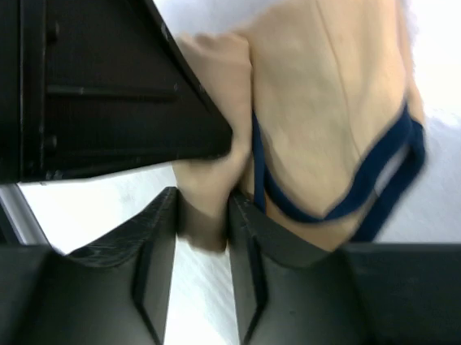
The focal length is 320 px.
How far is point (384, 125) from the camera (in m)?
0.103
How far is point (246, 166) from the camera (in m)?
0.136
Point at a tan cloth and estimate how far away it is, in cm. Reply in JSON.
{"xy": [321, 65], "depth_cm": 11.6}
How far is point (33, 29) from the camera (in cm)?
7.5
